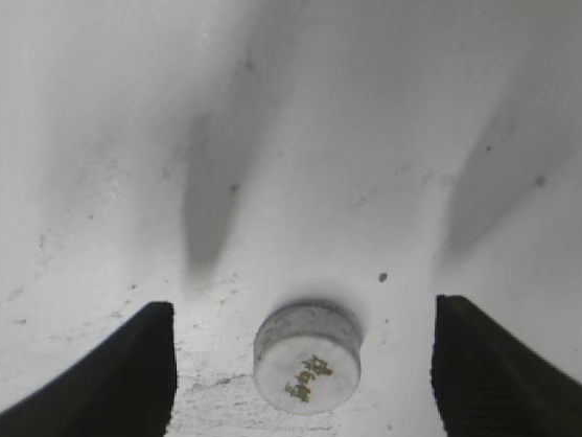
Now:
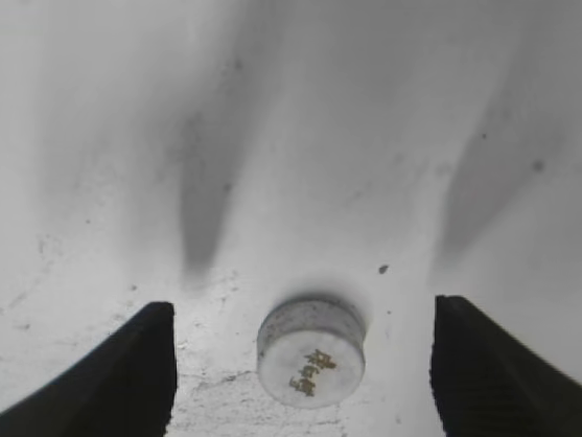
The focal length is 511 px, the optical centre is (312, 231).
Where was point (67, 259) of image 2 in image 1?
[67, 255]
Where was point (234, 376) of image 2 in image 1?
[228, 379]
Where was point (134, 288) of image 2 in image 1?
[133, 286]
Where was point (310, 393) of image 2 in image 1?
[305, 399]
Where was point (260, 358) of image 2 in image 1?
[257, 362]
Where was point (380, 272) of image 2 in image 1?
[380, 280]
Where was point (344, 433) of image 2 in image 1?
out of view
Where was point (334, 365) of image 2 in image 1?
[331, 372]
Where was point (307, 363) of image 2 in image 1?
[304, 369]
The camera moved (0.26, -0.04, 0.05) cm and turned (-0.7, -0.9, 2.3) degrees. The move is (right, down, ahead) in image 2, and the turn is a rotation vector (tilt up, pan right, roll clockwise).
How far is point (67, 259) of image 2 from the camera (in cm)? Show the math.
In image 1: (67, 255)
Lens distortion: small
Corrected for the turn = (67, 255) rotated by (0.7, 0.9, -2.3) degrees = (78, 258)
Disparity in x = 78 - 67 = 11 px
Pixels from centre = 78 - 312 = -234 px
Depth = (focal length · move right - pixels from centre · move ahead) / disparity = (511 · 0.26 - (-234) · 0.05) / 11 = (132.86 - (-11.7)) / 11 = 144.56 / 11 = 13.1 cm
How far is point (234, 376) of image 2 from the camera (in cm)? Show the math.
In image 1: (228, 379)
Lens distortion: small
Corrected for the turn = (228, 379) rotated by (0.7, 0.9, -2.3) degrees = (242, 375)
Disparity in x = 242 - 234 = 8 px, too small to triangulate
Depth by eye ≈ 15.1 cm
